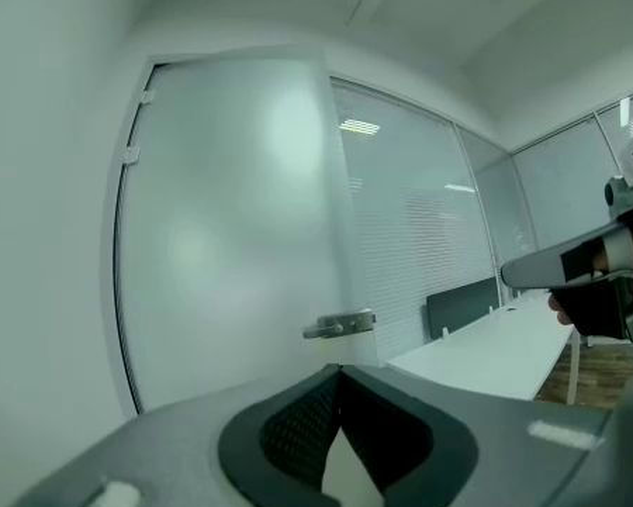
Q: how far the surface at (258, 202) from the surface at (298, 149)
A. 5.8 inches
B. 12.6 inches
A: B
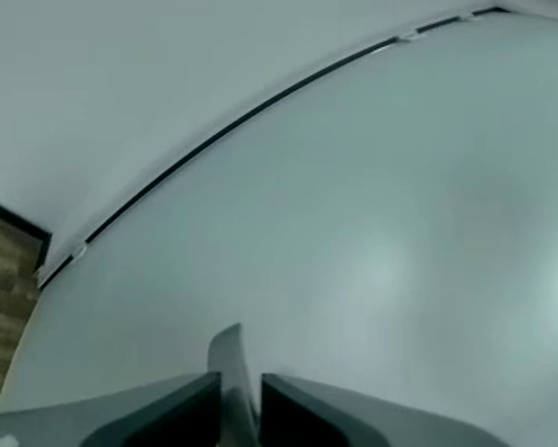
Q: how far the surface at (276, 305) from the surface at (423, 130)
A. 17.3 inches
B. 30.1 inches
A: A
